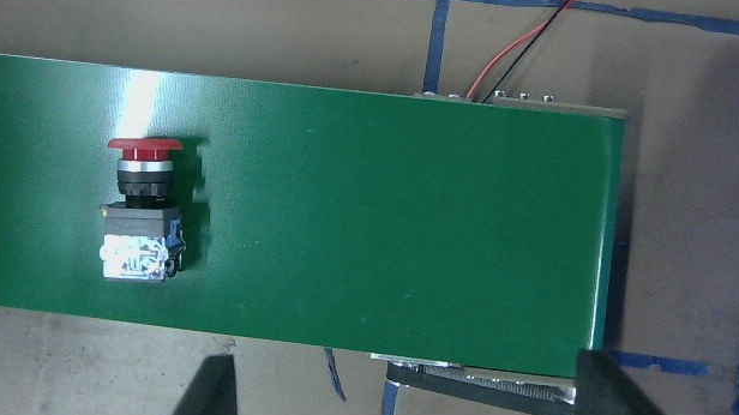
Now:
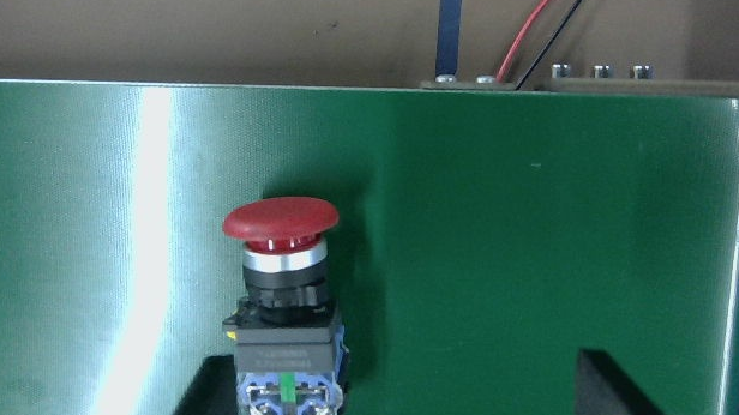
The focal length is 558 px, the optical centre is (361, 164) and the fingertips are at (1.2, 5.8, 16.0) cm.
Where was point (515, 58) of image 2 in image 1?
[475, 92]
